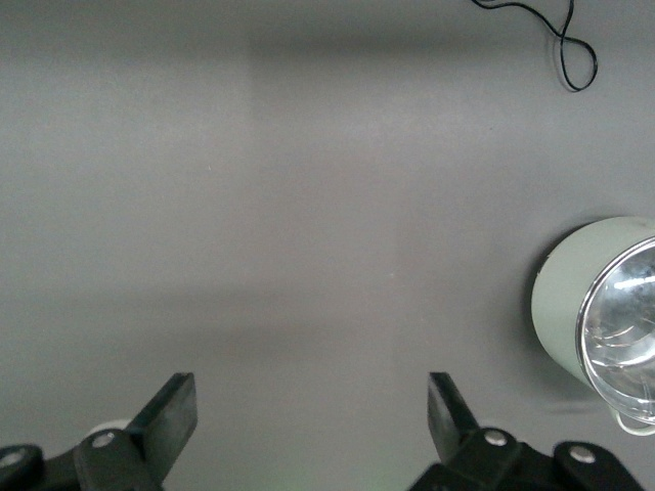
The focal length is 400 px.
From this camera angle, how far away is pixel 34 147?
0.565m

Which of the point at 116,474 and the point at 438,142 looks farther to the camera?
the point at 438,142

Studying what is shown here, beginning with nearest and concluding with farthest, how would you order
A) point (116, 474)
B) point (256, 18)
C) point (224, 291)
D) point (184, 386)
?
point (116, 474) < point (184, 386) < point (256, 18) < point (224, 291)

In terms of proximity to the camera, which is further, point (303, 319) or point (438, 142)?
point (303, 319)

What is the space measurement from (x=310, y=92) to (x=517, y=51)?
0.290 meters

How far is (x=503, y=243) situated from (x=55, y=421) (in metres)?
0.764

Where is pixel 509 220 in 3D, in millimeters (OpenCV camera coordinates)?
(264, -39, 581)

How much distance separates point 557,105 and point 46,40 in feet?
2.343

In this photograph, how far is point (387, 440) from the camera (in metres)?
0.646

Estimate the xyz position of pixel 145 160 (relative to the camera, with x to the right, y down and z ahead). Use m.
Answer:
(-0.266, -0.125, 0.567)

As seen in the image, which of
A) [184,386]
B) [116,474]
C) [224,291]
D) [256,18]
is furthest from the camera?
[224,291]

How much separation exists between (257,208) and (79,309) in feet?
1.057

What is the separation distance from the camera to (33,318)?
61.0cm

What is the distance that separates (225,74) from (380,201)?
0.279 meters

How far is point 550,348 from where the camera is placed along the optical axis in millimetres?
562

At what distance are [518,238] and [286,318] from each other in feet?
1.210

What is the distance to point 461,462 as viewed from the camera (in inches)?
3.86

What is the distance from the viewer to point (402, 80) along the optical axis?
0.548m

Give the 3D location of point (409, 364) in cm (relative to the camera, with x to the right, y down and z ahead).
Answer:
(12.5, 18.5, 62.2)

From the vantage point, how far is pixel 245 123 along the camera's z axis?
55.7 cm

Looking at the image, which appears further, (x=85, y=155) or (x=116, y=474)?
(x=85, y=155)

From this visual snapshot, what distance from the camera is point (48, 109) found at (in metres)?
0.556

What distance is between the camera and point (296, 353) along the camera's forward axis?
619mm
